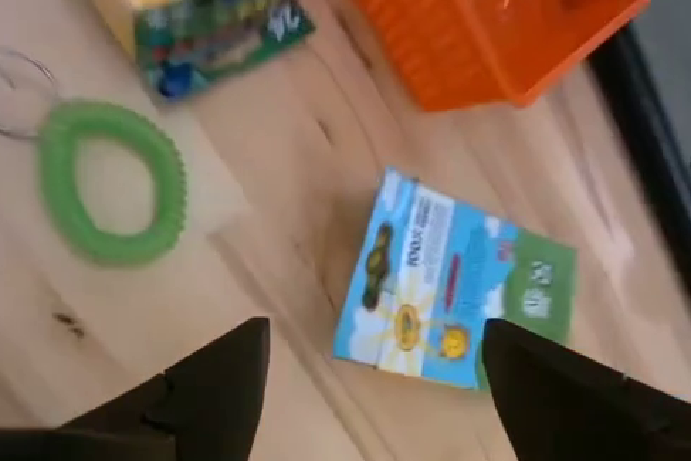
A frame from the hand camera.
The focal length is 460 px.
Is the small blue-and-green printed box located at (449,290) left or right of the robot hand?
=> right
In the direction the gripper is pointing, how far off is the small blue-and-green printed box located at (449,290)? (in inches) Round it. Number only.
=> 3
